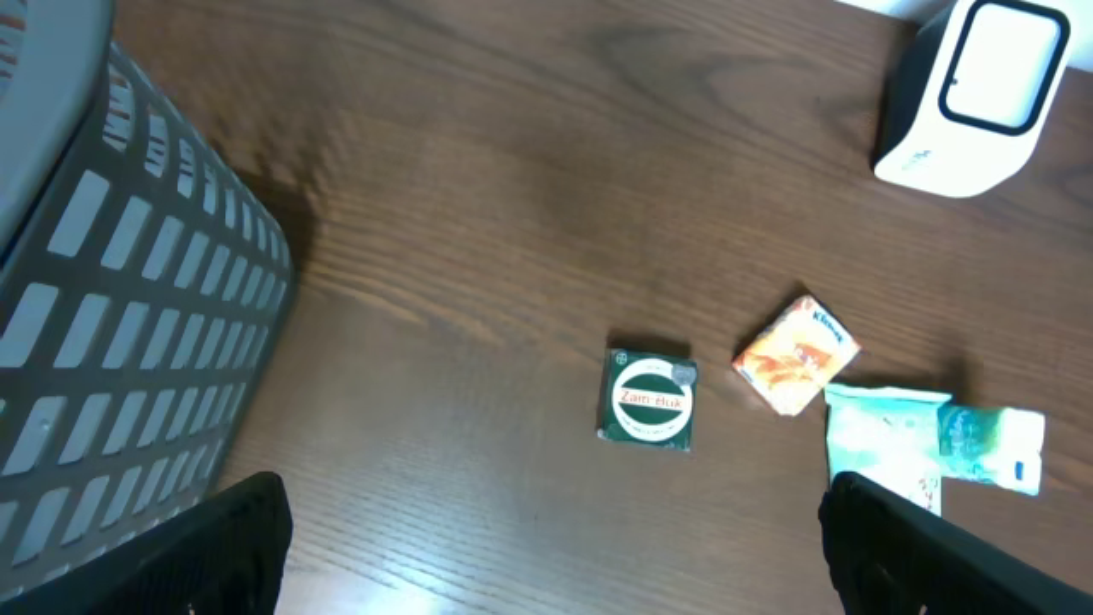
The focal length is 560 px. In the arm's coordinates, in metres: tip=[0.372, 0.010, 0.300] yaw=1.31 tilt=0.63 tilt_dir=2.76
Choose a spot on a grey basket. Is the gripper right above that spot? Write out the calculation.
Grey basket: pixel (149, 279)
Going straight down, the gripper lands at: (510, 427)
Gap right in the image ~ -0.146 m
Gap up in the image ~ 0.063 m
Image right, in the arm's axes = (cos(yaw), sin(yaw)) = (cos(1.31), sin(1.31)) = (0.258, 0.966)
Image up, in the arm's axes = (-sin(yaw), cos(yaw)) = (-0.966, 0.258)
Move = gap right * image right + gap up * image up = -0.146 * (0.258, 0.966) + 0.063 * (-0.966, 0.258) = (-0.099, -0.125) m
Target = tip + move = (0.372, 0.010) + (-0.099, -0.125) = (0.273, -0.115) m
Length of the move = sqrt((-0.099)**2 + (-0.125)**2) = 0.159 m
Lined up (within 0.02 m)? 0.159 >= 0.02, so no
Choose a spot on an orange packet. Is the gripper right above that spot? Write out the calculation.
Orange packet: pixel (803, 351)
Going straight down, the gripper lands at: (510, 427)
Gap right in the image ~ 0.204 m
Gap up in the image ~ 0.053 m
Image right, in the arm's axes = (cos(yaw), sin(yaw)) = (cos(1.31), sin(1.31)) = (0.258, 0.966)
Image up, in the arm's axes = (-sin(yaw), cos(yaw)) = (-0.966, 0.258)
Move = gap right * image right + gap up * image up = 0.204 * (0.258, 0.966) + 0.053 * (-0.966, 0.258) = (0.001, 0.211) m
Target = tip + move = (0.372, 0.010) + (0.001, 0.211) = (0.373, 0.221) m
Length of the move = sqrt(0.001**2 + 0.211**2) = 0.211 m
Lined up (within 0.02 m)? 0.211 >= 0.02, so no
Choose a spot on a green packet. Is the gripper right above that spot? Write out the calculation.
Green packet: pixel (981, 443)
Going straight down, the gripper lands at: (510, 427)
Gap right in the image ~ 0.304 m
Gap up in the image ~ -0.008 m
Image right, in the arm's axes = (cos(yaw), sin(yaw)) = (cos(1.31), sin(1.31)) = (0.258, 0.966)
Image up, in the arm's axes = (-sin(yaw), cos(yaw)) = (-0.966, 0.258)
Move = gap right * image right + gap up * image up = 0.304 * (0.258, 0.966) + (-0.008) * (-0.966, 0.258) = (0.086, 0.292) m
Target = tip + move = (0.372, 0.010) + (0.086, 0.292) = (0.458, 0.302) m
Length of the move = sqrt(0.086**2 + 0.292**2) = 0.304 m
Lined up (within 0.02 m)? 0.304 >= 0.02, so no
